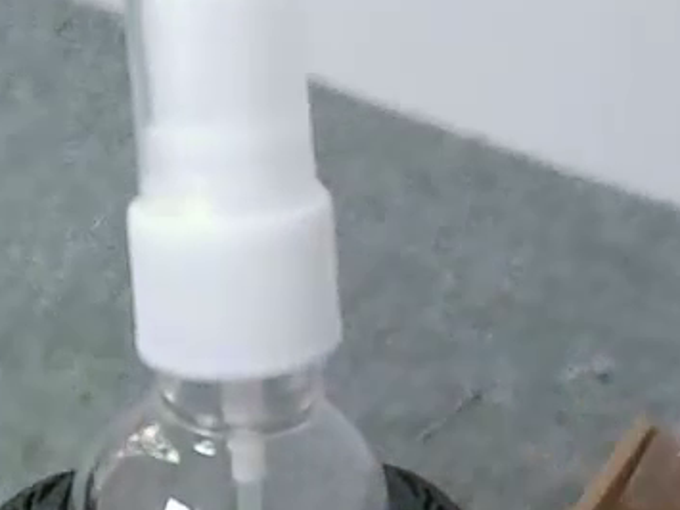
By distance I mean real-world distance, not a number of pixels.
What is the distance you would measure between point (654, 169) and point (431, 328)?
183mm

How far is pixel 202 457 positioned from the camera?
10.4 centimetres

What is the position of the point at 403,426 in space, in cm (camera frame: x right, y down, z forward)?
(3.0, 8.1, 41.0)

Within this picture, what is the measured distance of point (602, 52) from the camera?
0.513m

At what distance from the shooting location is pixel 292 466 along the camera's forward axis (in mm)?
105

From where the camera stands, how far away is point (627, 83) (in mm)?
516

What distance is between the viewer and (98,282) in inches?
18.09

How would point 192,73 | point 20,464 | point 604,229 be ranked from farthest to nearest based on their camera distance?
point 604,229 → point 20,464 → point 192,73

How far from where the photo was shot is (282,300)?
9.7 centimetres

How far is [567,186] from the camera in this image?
0.542 meters

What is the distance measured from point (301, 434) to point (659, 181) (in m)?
0.481

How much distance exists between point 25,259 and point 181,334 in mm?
400

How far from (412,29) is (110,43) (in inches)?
8.54

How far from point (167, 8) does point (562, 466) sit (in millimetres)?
356

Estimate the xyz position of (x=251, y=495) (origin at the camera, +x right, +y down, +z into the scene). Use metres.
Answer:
(-0.011, 0.030, 0.104)

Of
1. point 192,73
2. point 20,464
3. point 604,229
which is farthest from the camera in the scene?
point 604,229

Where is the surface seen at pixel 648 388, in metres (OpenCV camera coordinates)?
(0.152, 0.067, 0.442)

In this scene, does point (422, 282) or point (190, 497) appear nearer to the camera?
point (190, 497)

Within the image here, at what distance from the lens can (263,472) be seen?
104mm

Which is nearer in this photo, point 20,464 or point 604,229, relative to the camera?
point 20,464

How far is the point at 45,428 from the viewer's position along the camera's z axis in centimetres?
39.1

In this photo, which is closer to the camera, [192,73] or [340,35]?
[192,73]

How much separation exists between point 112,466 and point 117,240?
38.7cm
